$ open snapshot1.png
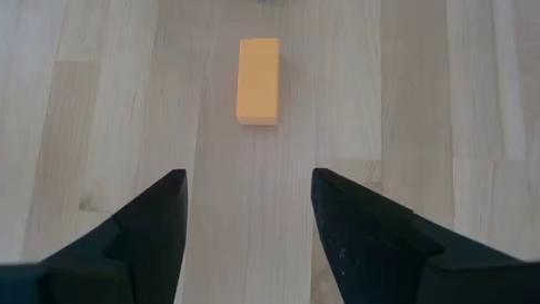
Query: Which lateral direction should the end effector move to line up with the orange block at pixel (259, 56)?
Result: Right
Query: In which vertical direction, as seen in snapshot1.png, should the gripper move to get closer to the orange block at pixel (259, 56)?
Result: Up
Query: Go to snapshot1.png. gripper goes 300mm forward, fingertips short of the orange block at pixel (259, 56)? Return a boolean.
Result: False
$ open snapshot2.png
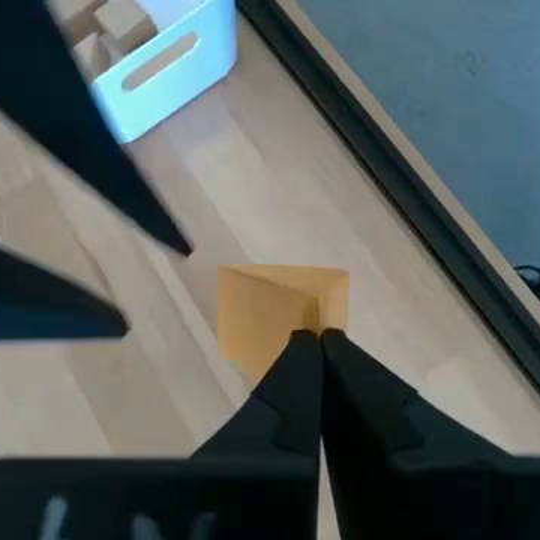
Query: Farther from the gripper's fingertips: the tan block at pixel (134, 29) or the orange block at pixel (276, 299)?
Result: The tan block
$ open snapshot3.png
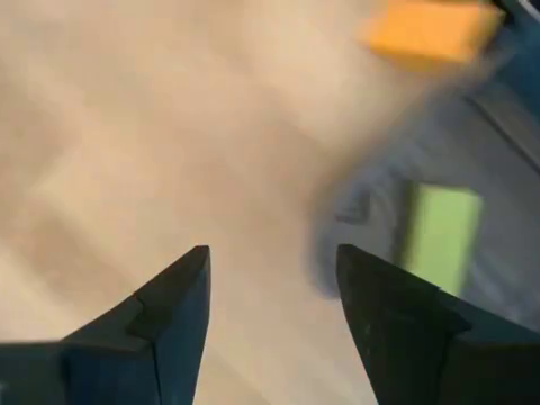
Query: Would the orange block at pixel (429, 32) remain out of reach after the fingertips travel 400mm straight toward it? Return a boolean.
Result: False
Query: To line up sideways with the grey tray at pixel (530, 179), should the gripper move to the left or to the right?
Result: Right
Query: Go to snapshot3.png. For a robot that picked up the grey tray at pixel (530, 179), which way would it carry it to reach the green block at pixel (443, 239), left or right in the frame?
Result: Left
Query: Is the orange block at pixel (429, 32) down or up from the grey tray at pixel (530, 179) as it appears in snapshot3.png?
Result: Up
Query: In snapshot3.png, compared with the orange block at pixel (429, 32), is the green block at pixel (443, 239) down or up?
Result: Down
